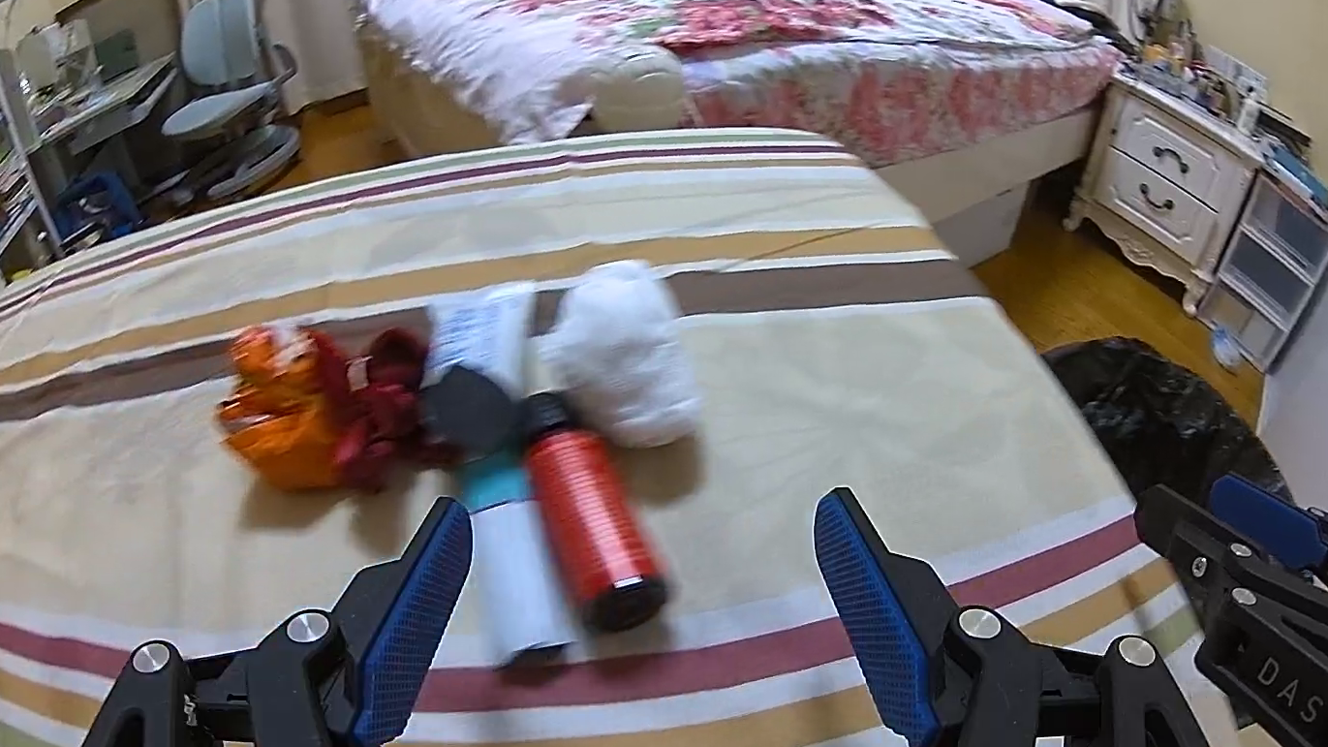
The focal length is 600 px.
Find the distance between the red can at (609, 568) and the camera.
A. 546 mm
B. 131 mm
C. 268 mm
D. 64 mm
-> B.
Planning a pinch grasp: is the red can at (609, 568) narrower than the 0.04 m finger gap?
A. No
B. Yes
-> B.
